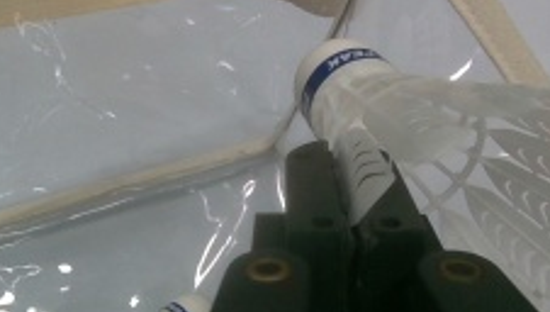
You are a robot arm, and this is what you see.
**Question:** The white shuttlecock at (x=449, y=110) vs the surface at (x=397, y=201): is the first one nearer the camera?
**Answer:** No

**Question:** I'd like the distance from the camera to the surface at (x=35, y=49). Answer in centimeters. Digits only.
**Answer:** 31.9

**Question:** depth of the surface at (x=249, y=227)
Answer in centimeters. Digits only.
**Answer:** 30.6

